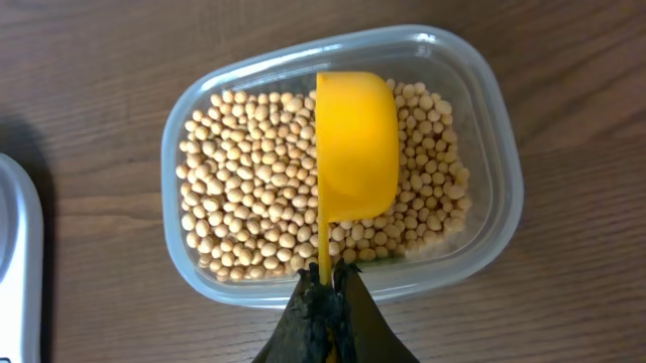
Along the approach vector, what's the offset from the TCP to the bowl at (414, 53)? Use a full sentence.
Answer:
Measured along the approach axis, the fingertips are short of the bowl at (414, 53) by 94 mm.
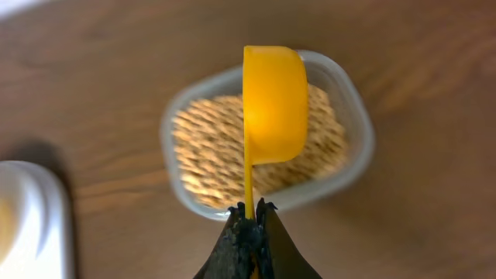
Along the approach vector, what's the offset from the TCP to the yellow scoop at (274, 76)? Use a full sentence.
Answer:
Measured along the approach axis, the fingertips are short of the yellow scoop at (274, 76) by 34 mm.
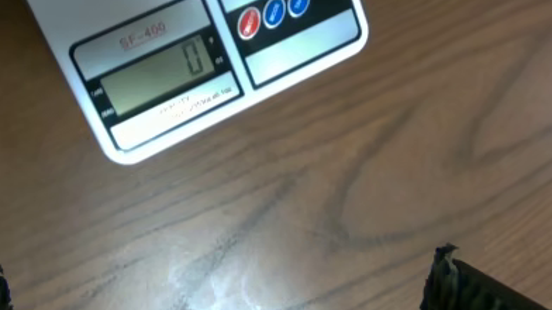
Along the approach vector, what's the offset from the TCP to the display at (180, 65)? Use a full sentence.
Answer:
Measured along the approach axis, the fingertips are short of the display at (180, 65) by 136 mm.
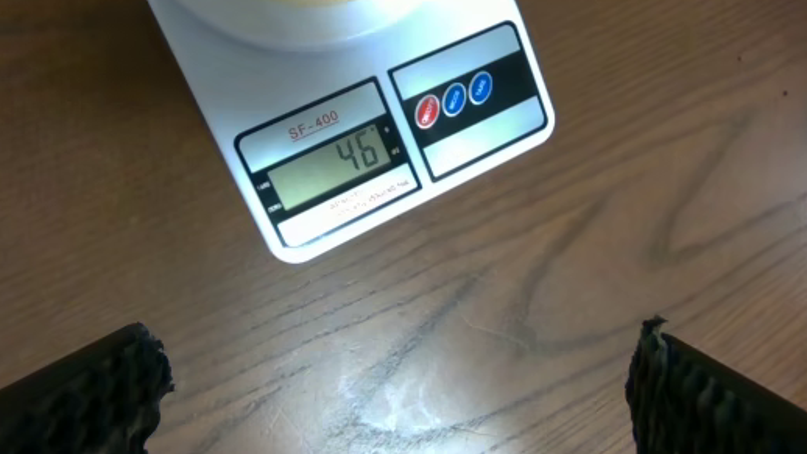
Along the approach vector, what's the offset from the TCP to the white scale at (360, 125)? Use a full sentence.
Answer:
Measured along the approach axis, the fingertips are short of the white scale at (360, 125) by 141 mm.
